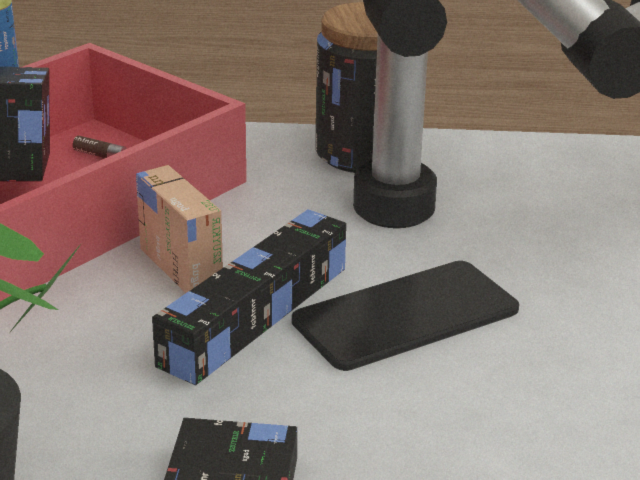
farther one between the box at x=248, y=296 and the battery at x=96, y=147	the battery
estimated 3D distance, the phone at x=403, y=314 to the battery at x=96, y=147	0.362 m
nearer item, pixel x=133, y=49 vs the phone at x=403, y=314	the phone at x=403, y=314
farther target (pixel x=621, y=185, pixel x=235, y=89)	pixel x=235, y=89
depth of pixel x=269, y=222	1.054 m
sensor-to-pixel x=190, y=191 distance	0.954 m
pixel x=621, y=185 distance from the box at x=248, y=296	0.404 m
